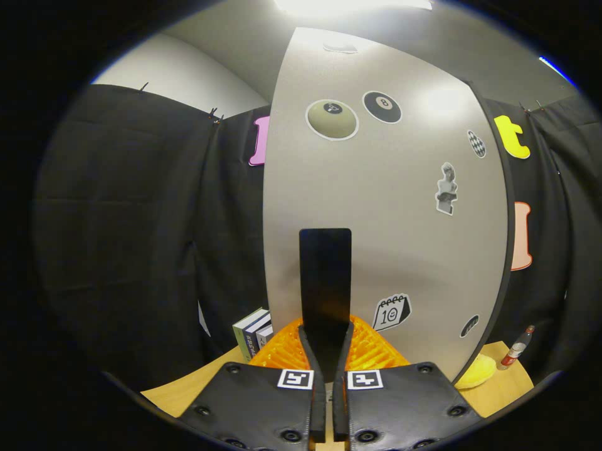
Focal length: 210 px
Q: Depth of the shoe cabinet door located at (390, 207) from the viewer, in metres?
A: Roughly 0.148 m from the viewpoint.
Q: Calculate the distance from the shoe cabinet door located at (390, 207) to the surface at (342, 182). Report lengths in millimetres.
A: About 45 mm, straight-line.
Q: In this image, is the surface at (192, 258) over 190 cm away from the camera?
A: no
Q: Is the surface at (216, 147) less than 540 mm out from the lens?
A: no
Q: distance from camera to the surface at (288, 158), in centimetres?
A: Somewhere near 13.8 cm.
